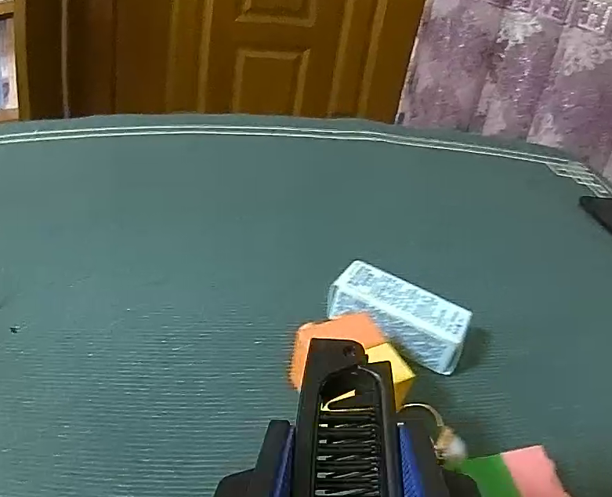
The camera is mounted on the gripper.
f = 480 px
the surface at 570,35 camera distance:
51.1 centimeters
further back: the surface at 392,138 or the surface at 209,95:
the surface at 209,95
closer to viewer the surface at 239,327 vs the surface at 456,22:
the surface at 239,327
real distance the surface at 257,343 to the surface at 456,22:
75.6 centimeters
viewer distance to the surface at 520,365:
23.0 centimeters
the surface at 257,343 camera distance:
22.2 centimeters
